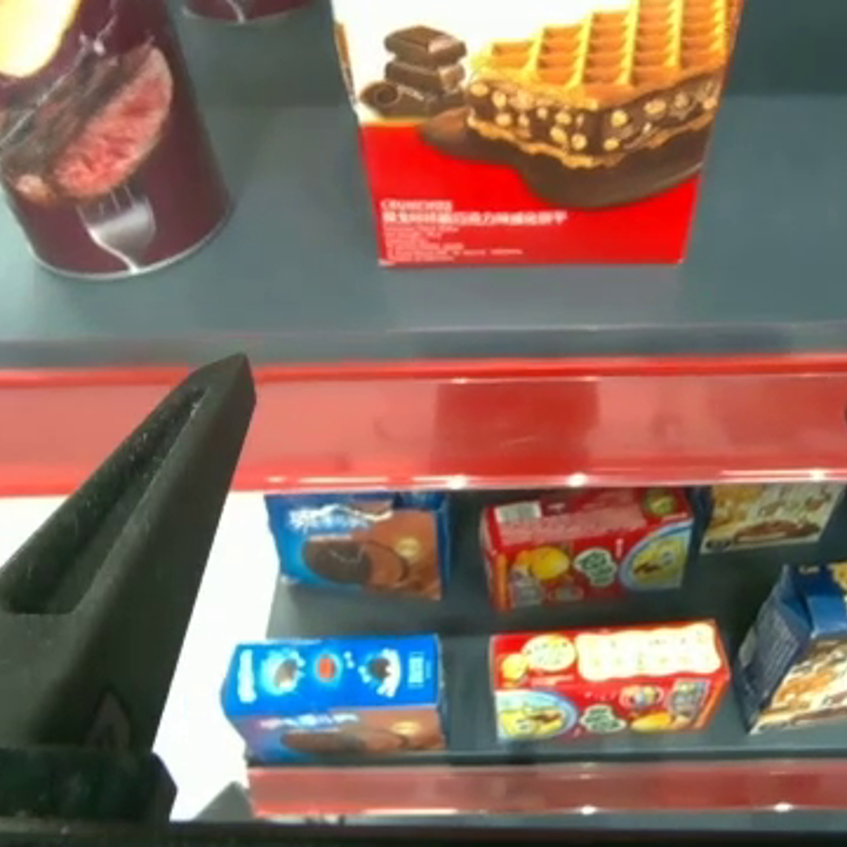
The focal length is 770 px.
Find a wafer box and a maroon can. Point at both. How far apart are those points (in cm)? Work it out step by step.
Wafer box: pixel (539, 104), depth: about 20.4 cm
Maroon can: pixel (57, 71), depth: about 20.1 cm
Gap across the image: about 12.8 cm
Depth gap = 20.4 - 20.1 = 0.3 cm
Straight-line distance = sqrt(gap across the image^2 + depth gap^2) = sqrt(12.8^2 + 0.3^2) = 12.8 cm
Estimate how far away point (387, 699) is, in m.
0.471
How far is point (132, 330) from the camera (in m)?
0.228
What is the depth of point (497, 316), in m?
0.227
